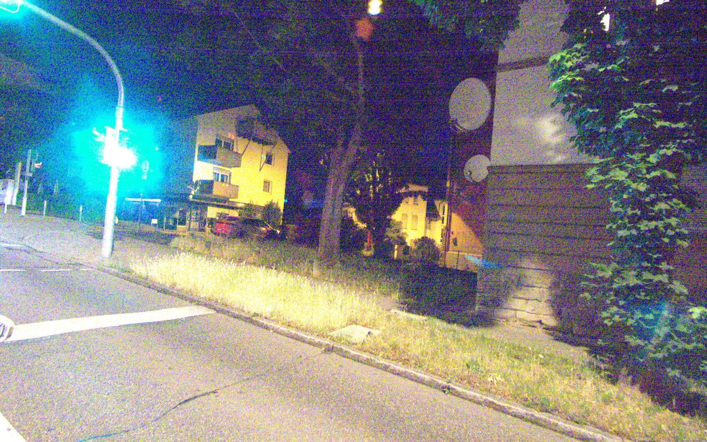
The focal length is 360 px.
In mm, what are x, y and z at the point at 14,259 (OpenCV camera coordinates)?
(-7407, 586, 7896)

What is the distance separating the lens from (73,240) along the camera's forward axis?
38.6ft

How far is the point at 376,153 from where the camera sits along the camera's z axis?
43.1 ft

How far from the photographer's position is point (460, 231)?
70.4 feet

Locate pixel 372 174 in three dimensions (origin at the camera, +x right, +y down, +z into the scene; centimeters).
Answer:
(110, -339, 2254)

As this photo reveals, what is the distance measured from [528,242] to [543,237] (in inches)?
11.1

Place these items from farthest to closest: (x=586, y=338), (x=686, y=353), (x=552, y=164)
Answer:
(x=552, y=164) → (x=586, y=338) → (x=686, y=353)

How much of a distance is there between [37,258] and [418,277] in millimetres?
9940

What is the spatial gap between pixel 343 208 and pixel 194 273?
6.00m

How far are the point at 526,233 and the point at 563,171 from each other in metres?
1.25

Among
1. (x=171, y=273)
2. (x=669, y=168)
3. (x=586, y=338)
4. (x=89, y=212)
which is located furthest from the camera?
(x=89, y=212)

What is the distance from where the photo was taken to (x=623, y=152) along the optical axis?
4108 millimetres

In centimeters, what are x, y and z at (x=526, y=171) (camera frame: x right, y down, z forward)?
(330, -110, 700)

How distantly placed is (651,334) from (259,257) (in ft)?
31.8

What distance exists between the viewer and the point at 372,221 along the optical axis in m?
26.3

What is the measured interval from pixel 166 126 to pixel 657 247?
35062 mm

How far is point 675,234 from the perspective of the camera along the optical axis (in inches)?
140

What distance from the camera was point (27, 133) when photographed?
2211 centimetres

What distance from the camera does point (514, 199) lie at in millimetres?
7085

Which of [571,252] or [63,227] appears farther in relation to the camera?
[63,227]

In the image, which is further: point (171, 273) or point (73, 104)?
point (73, 104)

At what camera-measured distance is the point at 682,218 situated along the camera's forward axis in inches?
143

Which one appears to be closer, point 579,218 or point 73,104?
point 579,218
